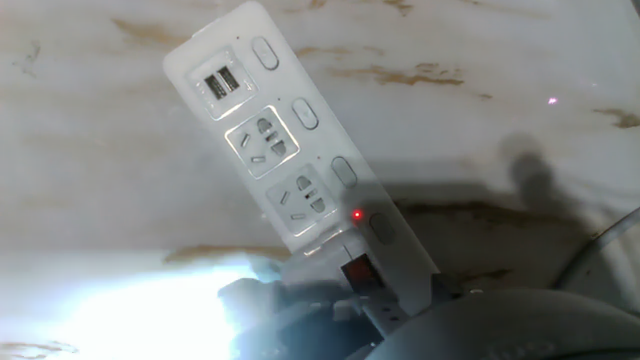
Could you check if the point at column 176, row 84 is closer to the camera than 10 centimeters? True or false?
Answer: false
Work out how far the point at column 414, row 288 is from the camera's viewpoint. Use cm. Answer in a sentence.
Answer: The point at column 414, row 288 is at a depth of 28.1 centimeters.
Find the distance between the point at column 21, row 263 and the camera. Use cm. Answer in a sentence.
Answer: The point at column 21, row 263 has a depth from the camera of 29.3 centimeters.
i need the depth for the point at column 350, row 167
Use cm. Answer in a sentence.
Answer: By my estimate, the point at column 350, row 167 is 27.1 centimeters from the camera.
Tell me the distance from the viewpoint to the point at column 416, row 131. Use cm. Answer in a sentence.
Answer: The camera is separated from the point at column 416, row 131 by 30.6 centimeters.
